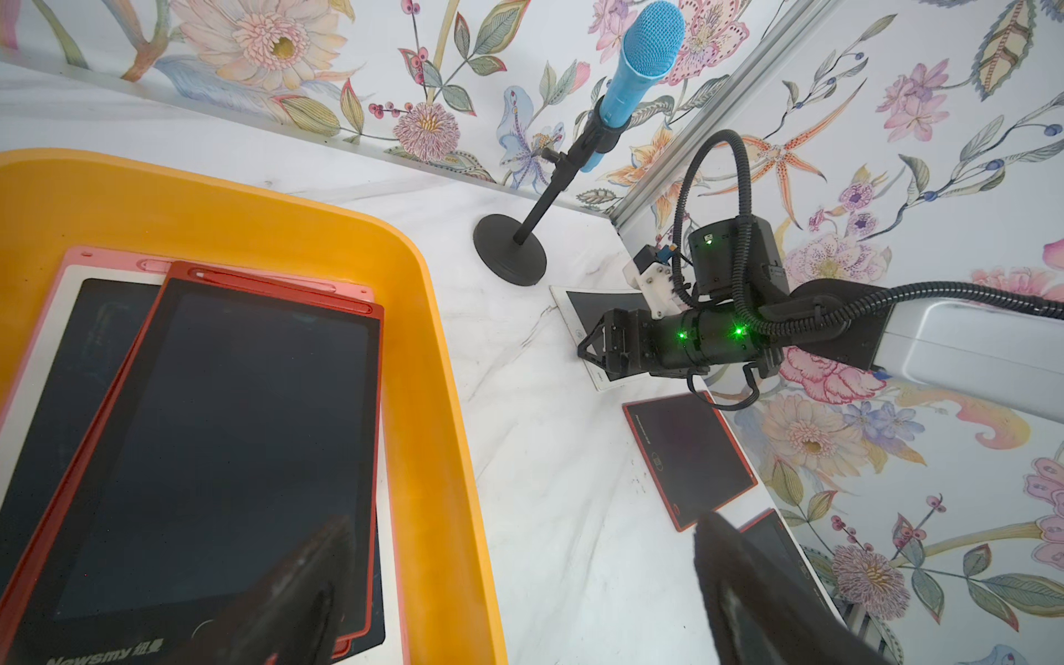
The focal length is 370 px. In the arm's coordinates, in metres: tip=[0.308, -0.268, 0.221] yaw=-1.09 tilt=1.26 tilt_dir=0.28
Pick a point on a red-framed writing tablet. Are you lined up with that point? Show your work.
Red-framed writing tablet: pixel (229, 430)
Spot straight below the gripper: (340, 620)
Error right in the image ≈ -0.095 m
Error up in the image ≈ 0.079 m
Image right, in the arm's axes = (cos(yaw), sin(yaw)) = (cos(-1.09), sin(-1.09)) = (0.462, -0.887)
Image up, in the arm's axes = (-sin(yaw), cos(yaw)) = (0.887, 0.462)
Move = error right · image right + error up · image up = -0.095 · (0.462, -0.887) + 0.079 · (0.887, 0.462) = (0.026, 0.121) m
New position = tip + move = (0.308, -0.268) + (0.026, 0.121) = (0.334, -0.147) m
Length of the move = √(0.026² + 0.121²) = 0.124 m
Lined up (within 0.02 m)? 0.124 ≥ 0.02, so no
